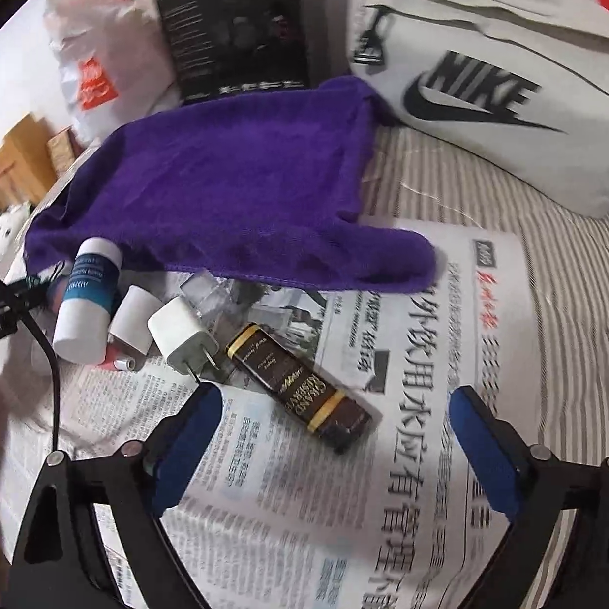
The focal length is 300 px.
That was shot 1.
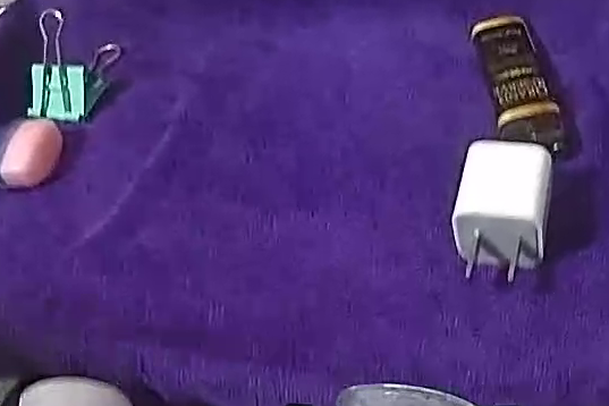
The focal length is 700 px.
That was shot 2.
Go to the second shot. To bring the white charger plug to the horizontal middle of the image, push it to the left.
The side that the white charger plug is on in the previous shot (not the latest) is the left.
